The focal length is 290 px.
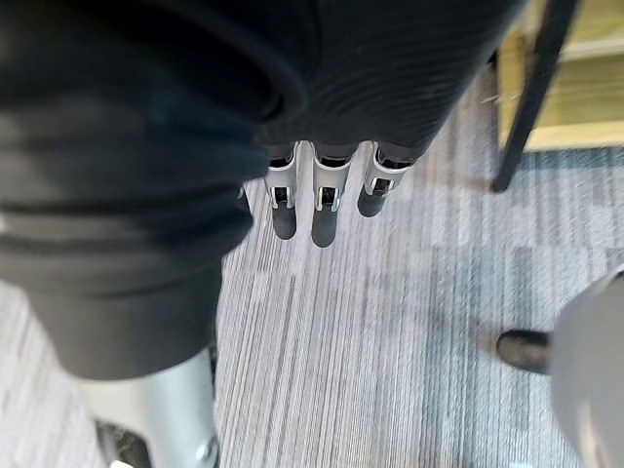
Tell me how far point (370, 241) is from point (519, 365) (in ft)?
1.01

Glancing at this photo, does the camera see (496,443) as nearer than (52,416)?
Yes

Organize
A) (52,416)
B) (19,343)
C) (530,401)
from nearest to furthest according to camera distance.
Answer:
1. (530,401)
2. (52,416)
3. (19,343)

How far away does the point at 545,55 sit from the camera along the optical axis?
0.915ft

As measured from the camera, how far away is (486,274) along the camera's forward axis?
50.0 cm

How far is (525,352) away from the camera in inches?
16.64

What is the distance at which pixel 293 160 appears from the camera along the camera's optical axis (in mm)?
125

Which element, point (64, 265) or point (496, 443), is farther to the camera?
point (496, 443)

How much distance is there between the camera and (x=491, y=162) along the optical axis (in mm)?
528

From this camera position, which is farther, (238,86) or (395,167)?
(395,167)

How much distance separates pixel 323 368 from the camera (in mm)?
568

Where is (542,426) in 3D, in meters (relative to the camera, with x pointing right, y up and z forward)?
(0.362, -0.275, 0.433)

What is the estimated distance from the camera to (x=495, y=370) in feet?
1.54

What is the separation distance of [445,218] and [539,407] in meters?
0.33

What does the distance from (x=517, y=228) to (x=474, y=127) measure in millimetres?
208

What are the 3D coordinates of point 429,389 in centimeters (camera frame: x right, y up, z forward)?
(21.5, -24.7, 49.7)

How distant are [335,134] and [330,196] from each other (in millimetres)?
79

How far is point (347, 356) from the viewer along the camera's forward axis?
0.56m

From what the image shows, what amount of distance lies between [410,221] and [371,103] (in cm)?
53.7

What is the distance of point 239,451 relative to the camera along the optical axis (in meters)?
0.60

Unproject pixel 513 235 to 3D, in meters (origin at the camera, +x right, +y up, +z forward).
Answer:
(0.357, 0.016, 0.495)

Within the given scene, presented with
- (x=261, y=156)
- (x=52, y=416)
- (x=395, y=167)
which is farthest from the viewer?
(x=52, y=416)

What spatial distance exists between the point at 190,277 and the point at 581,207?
62.7 centimetres
